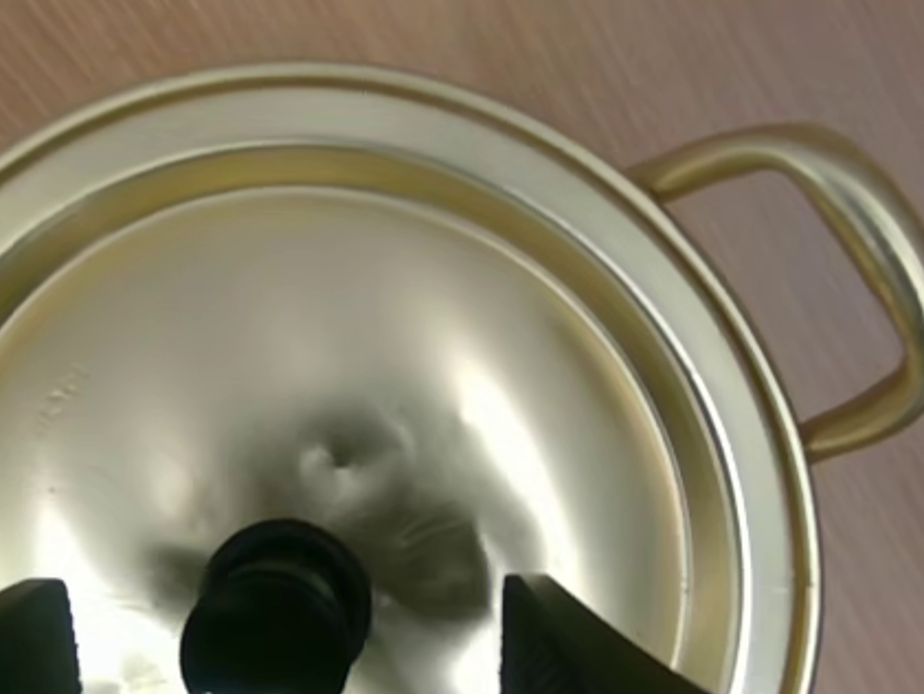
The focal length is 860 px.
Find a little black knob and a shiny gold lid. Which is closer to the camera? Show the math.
Little black knob: pixel (273, 629), depth ≈ 11.4 cm
Shiny gold lid: pixel (321, 372), depth ≈ 14.3 cm
Compare the depths: 11.4 < 14.3
Closer: little black knob
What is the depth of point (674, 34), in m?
0.203
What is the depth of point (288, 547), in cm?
13.2
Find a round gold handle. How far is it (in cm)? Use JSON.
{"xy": [907, 273], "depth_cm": 11.2}
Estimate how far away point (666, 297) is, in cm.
13.7
